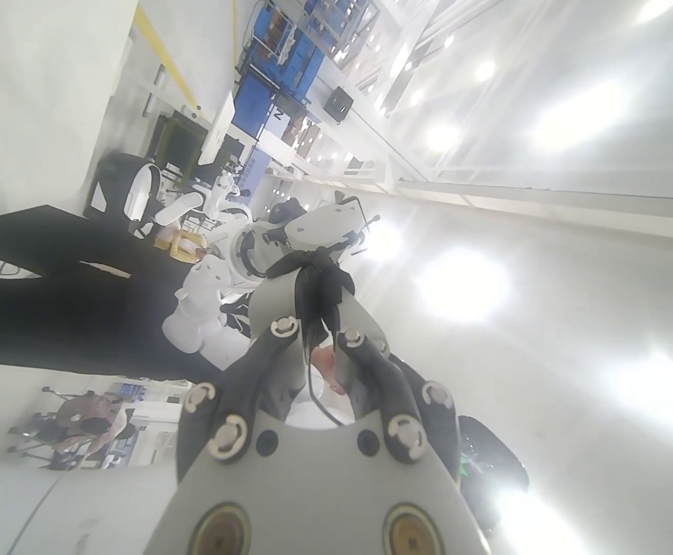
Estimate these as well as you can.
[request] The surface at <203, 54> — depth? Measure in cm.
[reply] 282.1 cm
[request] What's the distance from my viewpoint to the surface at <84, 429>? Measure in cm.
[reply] 265.4 cm
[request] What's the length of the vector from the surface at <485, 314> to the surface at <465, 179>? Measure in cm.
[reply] 291.4 cm
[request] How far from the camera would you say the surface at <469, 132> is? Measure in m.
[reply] 5.117 m
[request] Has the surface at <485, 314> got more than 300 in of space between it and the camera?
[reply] No
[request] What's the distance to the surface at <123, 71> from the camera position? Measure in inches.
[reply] 64.0 in
